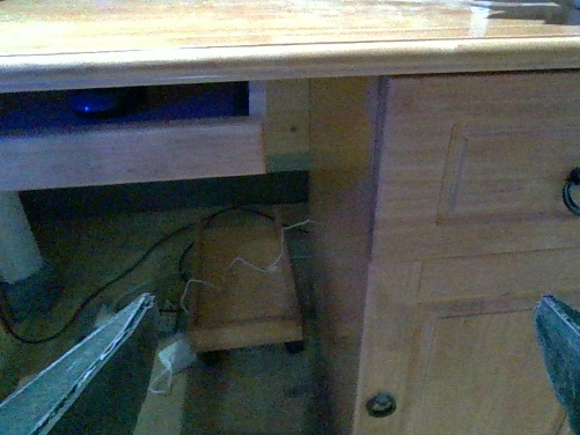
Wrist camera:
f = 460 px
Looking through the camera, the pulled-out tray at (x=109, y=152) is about 376 mm away.
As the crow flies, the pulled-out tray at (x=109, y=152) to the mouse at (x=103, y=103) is 39 mm.
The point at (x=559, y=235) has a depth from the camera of 477 mm.
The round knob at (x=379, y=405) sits 616 mm from the camera.
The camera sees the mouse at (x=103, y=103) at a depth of 373 mm.
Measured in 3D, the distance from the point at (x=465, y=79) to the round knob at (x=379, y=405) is 441 mm.
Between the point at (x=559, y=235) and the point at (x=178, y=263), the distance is 1179 mm.
